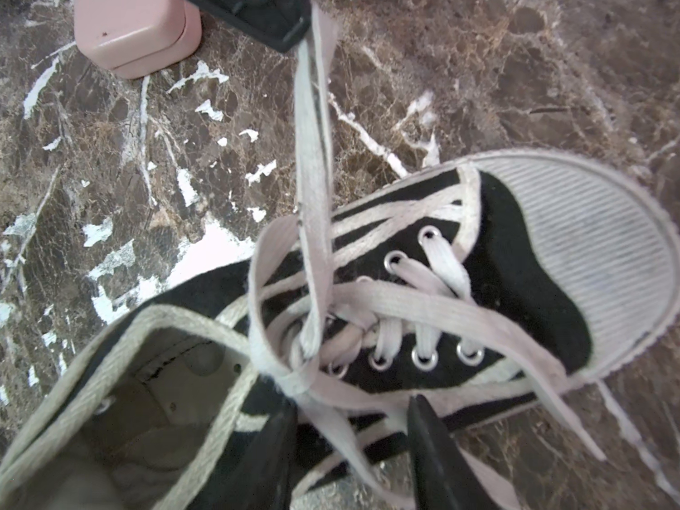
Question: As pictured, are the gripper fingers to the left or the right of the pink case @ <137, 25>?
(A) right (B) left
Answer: A

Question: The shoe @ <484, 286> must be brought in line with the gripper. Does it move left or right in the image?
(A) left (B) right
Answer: A

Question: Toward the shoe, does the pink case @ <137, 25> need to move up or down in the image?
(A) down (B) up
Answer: A

